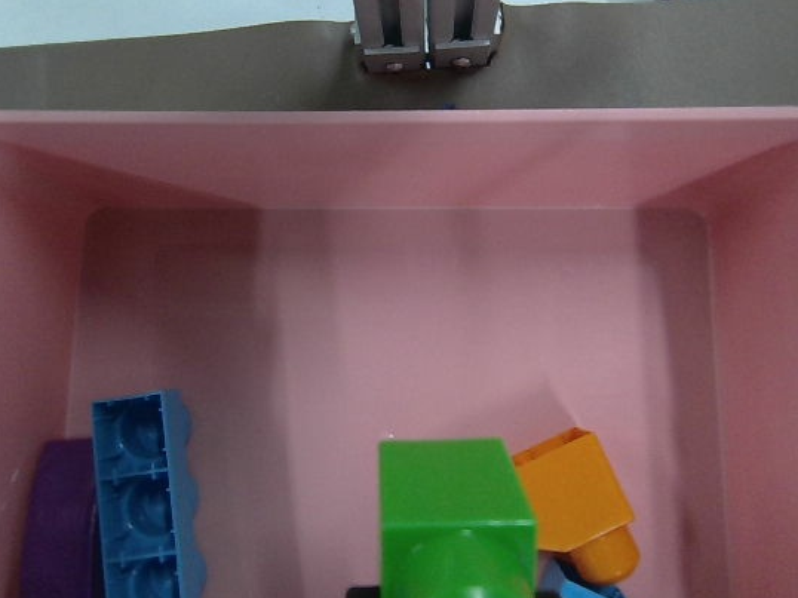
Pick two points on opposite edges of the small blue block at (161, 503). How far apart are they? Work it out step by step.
Actual span ≈ 4.0 cm
Edge pixels: (99, 509), (197, 500)
Span in pixels = √((197 - 99)² + (509 - 500)²) = 98 px
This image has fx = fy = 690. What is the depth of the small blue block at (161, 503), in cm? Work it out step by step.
Depth = focal length · actual span / span in pixels = 690 · 4.0 / 98 = 28.2 cm
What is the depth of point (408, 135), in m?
0.25
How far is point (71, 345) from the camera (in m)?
0.33
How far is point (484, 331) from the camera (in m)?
0.32
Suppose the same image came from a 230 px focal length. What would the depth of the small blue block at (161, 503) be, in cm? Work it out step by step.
Depth = focal length · actual span / span in pixels = 230 · 4.0 / 98 = 9.4 cm
